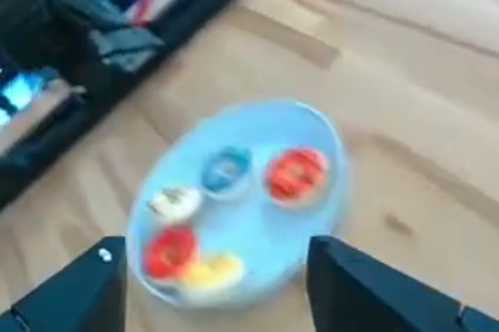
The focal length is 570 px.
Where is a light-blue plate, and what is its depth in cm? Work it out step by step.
Location: (239, 200)
Edges: (150, 292), (326, 117)
Span in pixels = √((326 - 150)² + (292 - 117)²) = 248 px
True span ≈ 18.6 cm
Depth = focal length · true span / span in pixels = 570 · 18.6 / 248 = 42.8 cm
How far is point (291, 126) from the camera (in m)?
0.453
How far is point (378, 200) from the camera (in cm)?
37.6
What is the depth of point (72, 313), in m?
0.073
